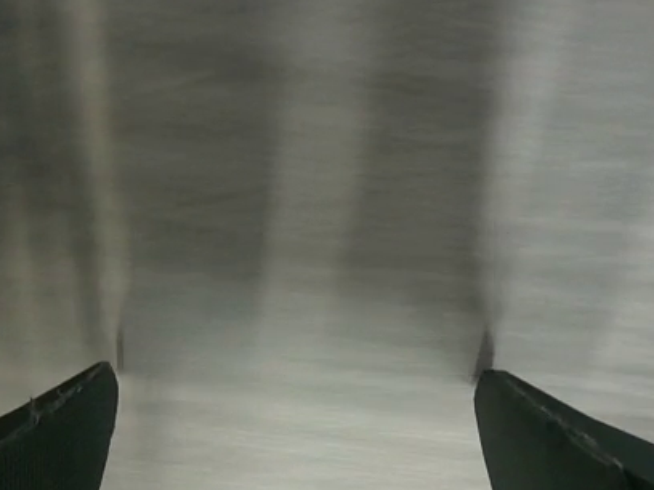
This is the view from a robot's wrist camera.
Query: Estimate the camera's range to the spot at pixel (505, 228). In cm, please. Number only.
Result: 13.4
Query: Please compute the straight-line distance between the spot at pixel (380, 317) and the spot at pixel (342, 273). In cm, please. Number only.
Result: 1.5
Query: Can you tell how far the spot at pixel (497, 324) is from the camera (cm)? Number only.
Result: 14.5
